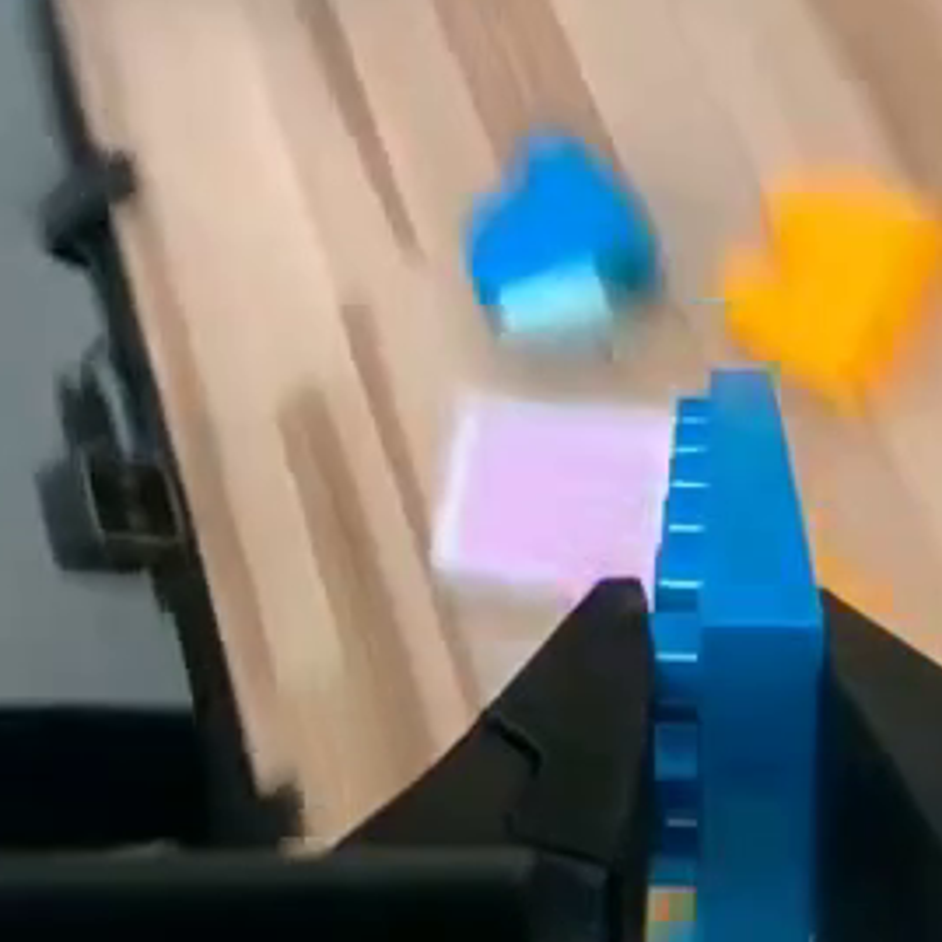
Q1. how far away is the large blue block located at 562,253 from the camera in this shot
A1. 0.403m

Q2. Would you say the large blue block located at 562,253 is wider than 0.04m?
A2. yes

